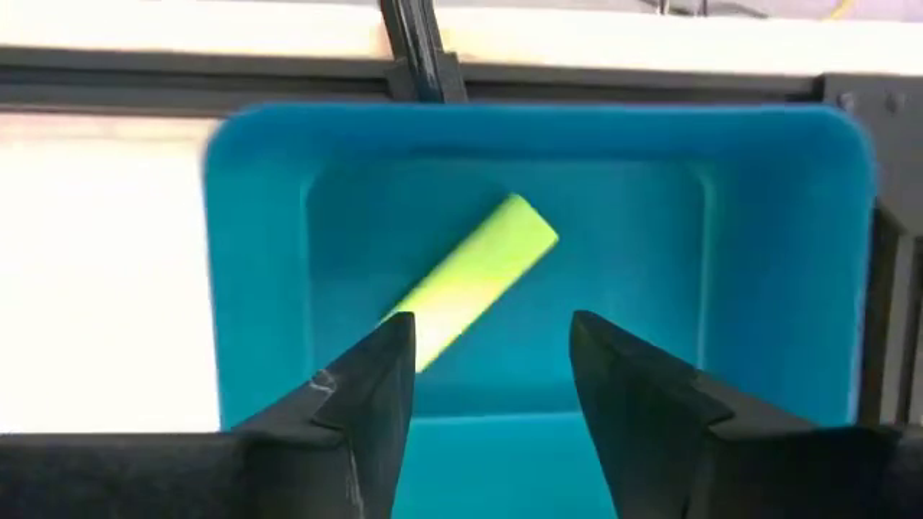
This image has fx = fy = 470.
<question>How far ahead, along the approach direction, is the yellow-green block at column 476, row 277 from the gripper fingers?</question>
<answer>Approximately 7.4 cm</answer>
<question>sideways move needed to align with the yellow-green block at column 476, row 277?</question>
<answer>0.4 cm to the left</answer>
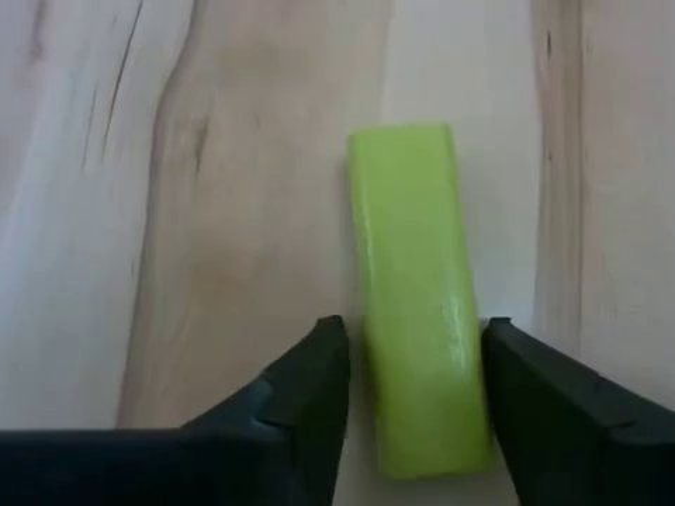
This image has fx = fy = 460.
<question>sideways move needed to align with the flat yellow-green rectangular block at column 412, row 350?</question>
<answer>0.3 cm to the left</answer>
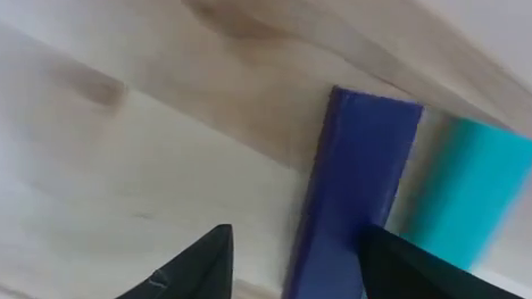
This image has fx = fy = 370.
<question>sideways move needed to align with the cyan block at column 466, row 194?</question>
<answer>4.7 cm to the right</answer>
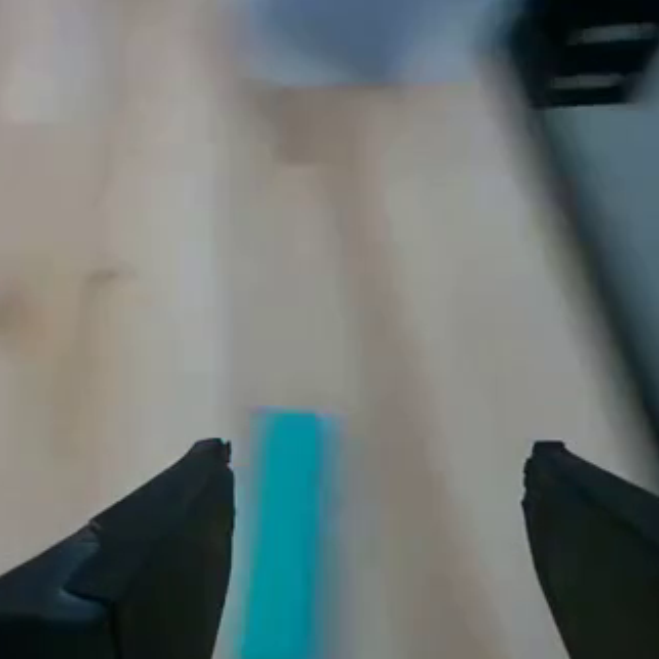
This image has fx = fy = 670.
<question>sideways move needed to align with the block at column 283, row 533?</question>
<answer>2.2 cm to the left</answer>
